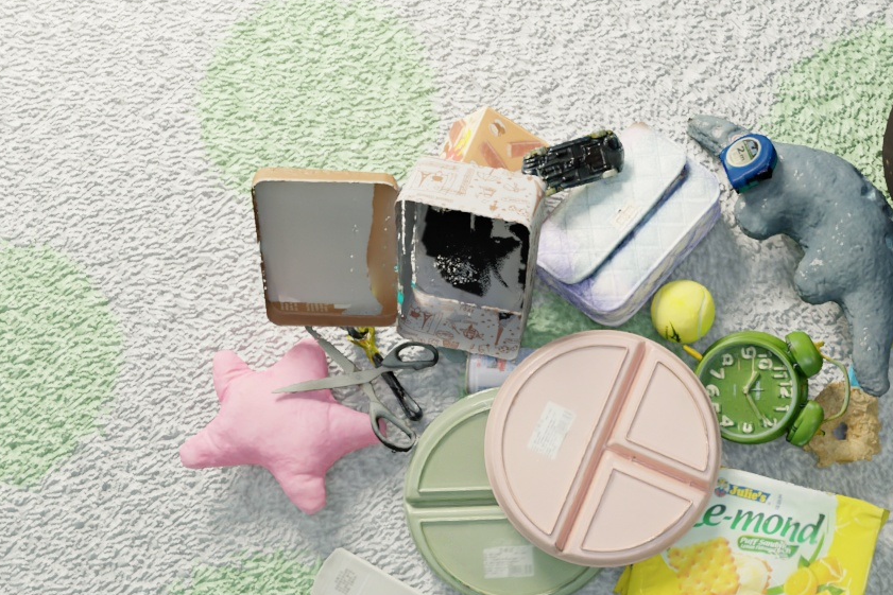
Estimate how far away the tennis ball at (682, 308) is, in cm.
99.6
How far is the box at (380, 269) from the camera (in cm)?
93.6
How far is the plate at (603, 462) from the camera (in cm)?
93.1
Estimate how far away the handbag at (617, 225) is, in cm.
99.9
